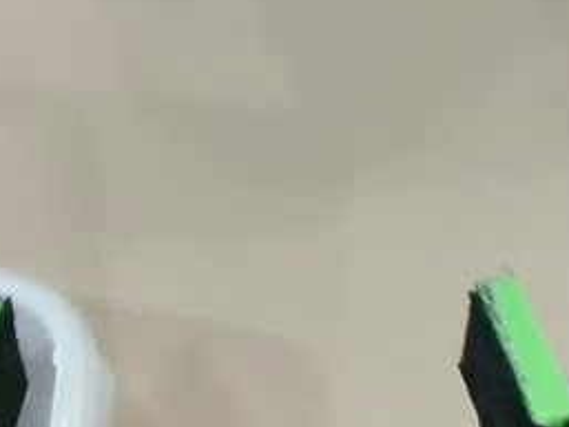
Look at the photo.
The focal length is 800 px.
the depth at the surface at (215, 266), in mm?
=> 432 millimeters
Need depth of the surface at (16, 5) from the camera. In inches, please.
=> 19.3 inches
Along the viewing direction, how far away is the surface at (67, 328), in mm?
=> 324 millimeters
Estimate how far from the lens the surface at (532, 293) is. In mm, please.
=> 411 millimeters
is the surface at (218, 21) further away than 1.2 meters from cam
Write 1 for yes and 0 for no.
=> 0
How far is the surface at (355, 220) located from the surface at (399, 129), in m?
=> 0.057 meters
